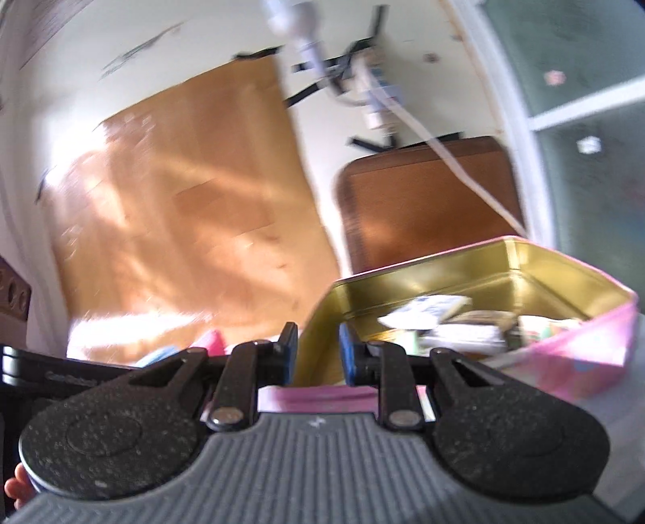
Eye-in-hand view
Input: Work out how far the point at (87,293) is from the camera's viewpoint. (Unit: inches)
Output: 24.6
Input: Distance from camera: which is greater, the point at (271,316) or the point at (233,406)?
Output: point at (271,316)
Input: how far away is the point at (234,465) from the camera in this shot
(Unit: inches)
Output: 1.7
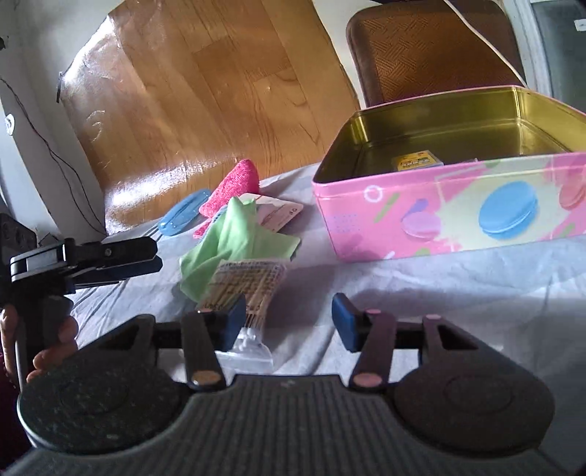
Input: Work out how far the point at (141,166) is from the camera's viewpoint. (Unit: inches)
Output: 26.0
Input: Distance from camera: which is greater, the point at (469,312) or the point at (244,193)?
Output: point at (244,193)
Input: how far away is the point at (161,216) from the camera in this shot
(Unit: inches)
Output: 25.6
